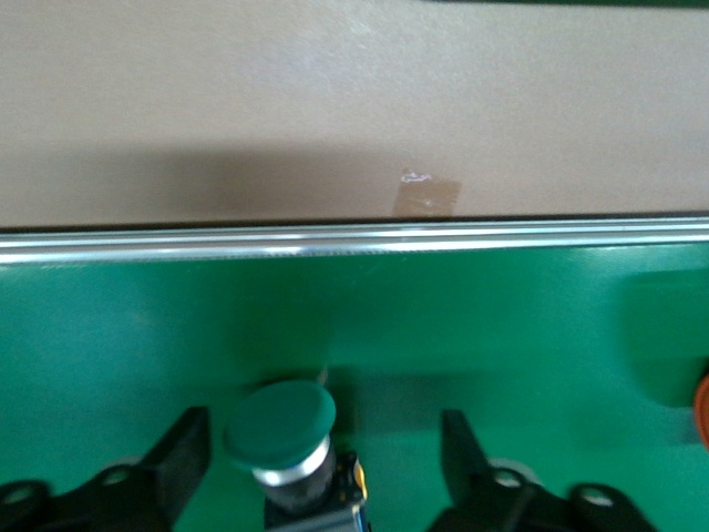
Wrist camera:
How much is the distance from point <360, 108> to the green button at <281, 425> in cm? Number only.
13.4
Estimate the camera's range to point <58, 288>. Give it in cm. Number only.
13.6
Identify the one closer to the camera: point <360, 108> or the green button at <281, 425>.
green button at <281, 425>
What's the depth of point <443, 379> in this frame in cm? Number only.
16.1
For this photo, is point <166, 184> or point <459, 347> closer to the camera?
point <459, 347>
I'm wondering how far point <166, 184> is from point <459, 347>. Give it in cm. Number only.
14.6
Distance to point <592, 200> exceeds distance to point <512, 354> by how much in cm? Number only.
5.4
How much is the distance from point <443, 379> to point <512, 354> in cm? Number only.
2.7
